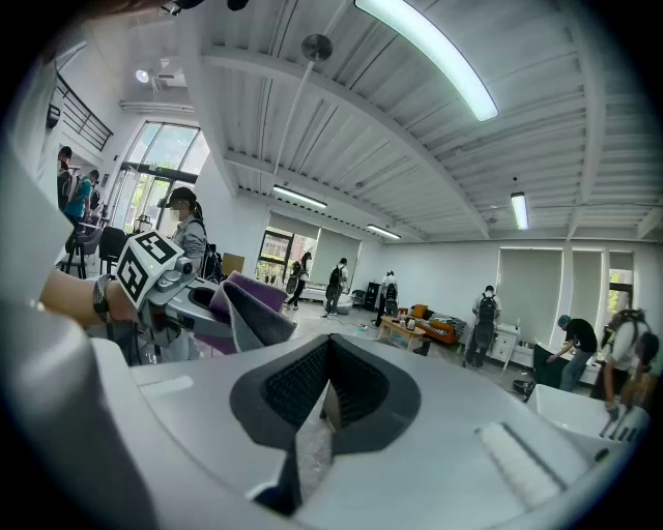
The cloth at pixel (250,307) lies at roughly 0.18 m from the camera.
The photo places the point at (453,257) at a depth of 3.71 m.
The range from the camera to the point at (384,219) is 3.77 m.
